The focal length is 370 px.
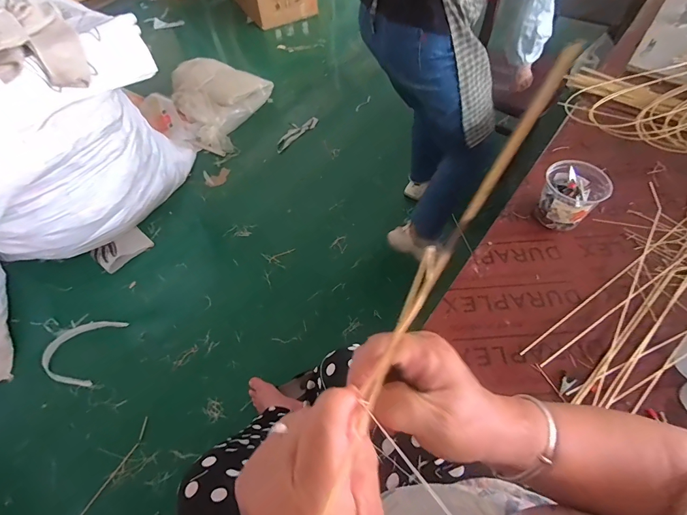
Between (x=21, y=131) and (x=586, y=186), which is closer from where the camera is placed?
(x=586, y=186)

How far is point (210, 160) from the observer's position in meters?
1.933

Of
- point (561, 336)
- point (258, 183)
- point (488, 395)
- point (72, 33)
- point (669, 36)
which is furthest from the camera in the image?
point (258, 183)

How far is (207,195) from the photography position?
1844mm

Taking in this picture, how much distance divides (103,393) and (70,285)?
517mm

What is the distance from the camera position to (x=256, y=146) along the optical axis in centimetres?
199.1

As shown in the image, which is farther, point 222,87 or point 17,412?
point 222,87

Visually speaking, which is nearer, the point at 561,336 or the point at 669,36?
the point at 561,336

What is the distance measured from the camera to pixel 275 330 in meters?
1.435

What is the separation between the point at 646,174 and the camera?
874mm

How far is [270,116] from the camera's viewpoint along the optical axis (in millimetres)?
2094

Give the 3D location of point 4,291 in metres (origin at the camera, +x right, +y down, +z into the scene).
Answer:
(-1.375, 0.139, 1.496)

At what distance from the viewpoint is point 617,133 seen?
883mm

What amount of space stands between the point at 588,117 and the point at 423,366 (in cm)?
102.1

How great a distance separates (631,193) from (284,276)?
112.7 cm

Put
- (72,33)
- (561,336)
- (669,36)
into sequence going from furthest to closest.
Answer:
(72,33) > (669,36) > (561,336)

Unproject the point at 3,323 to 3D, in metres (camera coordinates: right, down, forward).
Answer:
(-1.303, 0.254, 1.414)

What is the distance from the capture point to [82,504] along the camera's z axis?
112.4 cm

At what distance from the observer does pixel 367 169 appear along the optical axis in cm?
185.8

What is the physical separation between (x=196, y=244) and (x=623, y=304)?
1624mm

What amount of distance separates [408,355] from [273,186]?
1.792 m

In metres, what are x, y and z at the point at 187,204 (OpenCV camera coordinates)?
(-0.760, -0.257, 1.801)

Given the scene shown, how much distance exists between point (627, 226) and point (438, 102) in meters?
0.586
